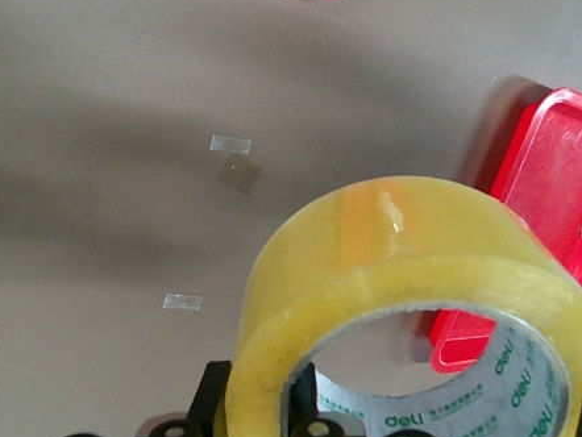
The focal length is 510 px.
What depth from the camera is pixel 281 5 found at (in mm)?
345

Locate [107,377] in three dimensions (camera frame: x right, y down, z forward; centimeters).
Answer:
(-14.5, 12.5, 40.7)

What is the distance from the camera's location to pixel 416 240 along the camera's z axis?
0.12 m

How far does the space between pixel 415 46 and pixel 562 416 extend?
0.34 m

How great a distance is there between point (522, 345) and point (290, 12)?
273mm

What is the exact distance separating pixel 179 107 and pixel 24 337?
194 millimetres

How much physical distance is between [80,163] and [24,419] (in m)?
0.21

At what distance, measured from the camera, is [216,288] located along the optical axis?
423mm

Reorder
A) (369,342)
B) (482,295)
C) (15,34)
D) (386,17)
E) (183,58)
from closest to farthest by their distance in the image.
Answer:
(482,295) < (15,34) < (183,58) < (386,17) < (369,342)

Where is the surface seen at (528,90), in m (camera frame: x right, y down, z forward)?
(0.242, -0.131, 0.511)

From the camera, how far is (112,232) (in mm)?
357

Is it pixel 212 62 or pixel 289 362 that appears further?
pixel 212 62

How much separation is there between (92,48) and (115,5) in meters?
0.03

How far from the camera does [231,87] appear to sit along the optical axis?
1.158 ft

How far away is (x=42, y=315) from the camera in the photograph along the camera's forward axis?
1.174 feet

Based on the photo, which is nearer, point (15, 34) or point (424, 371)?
point (15, 34)

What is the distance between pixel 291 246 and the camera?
0.14 metres

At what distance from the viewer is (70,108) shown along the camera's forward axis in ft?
1.01

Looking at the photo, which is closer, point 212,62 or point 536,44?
point 212,62

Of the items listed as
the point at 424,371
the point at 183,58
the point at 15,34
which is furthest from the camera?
the point at 424,371

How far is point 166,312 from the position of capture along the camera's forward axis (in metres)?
0.41

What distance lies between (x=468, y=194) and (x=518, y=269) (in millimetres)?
34

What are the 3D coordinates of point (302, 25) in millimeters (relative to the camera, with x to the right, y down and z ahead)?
(8, -138, 359)
